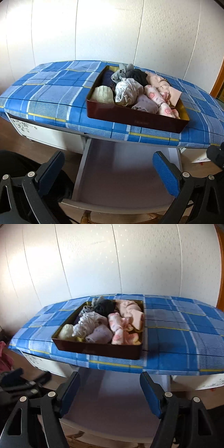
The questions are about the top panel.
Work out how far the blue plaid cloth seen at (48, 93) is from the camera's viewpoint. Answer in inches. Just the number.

12.6

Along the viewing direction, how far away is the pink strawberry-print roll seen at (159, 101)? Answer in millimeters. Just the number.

282

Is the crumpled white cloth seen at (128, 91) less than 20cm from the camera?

No

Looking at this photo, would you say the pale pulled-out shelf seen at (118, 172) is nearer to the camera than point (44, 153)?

Yes

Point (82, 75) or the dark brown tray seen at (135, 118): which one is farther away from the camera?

point (82, 75)

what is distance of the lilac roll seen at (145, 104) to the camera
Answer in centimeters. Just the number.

25.9

